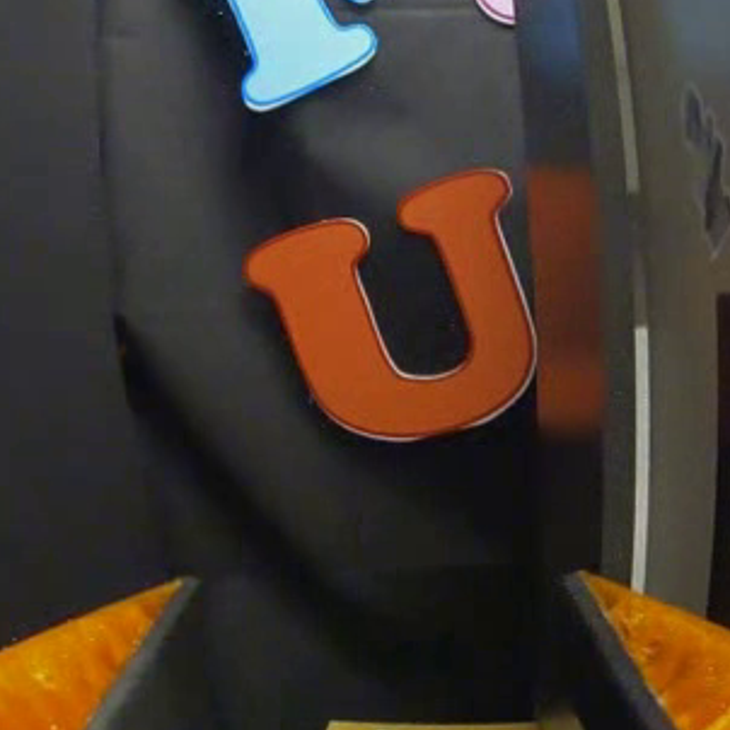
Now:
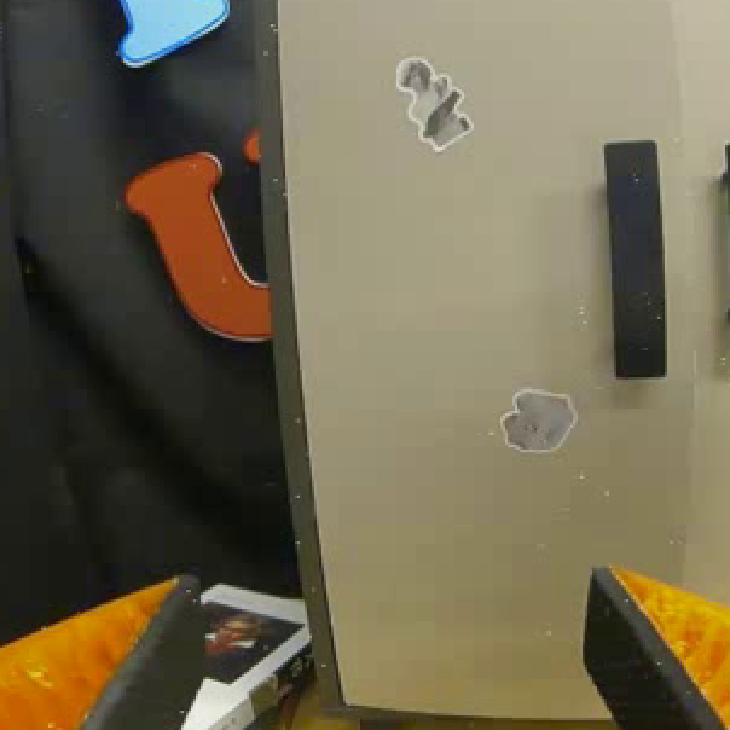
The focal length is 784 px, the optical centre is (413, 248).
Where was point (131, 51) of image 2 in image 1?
[255, 92]
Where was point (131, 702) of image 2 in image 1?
on the gripper
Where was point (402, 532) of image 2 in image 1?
out of view
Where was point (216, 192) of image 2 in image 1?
[360, 265]
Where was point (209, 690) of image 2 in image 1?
out of view
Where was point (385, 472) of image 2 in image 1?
out of view
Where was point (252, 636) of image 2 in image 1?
out of view
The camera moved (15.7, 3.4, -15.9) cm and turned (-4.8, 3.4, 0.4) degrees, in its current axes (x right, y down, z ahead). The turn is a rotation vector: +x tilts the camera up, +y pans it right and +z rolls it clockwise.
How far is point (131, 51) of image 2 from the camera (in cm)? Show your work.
Same point in image 1: (255, 92)
Lens distortion: too large to triangulate
Depth by eye ≈ 100.4 cm
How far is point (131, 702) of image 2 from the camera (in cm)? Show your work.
Same point in image 1: it moves with the camera, so can't triangulate
Depth by eye ≈ 9.5 cm
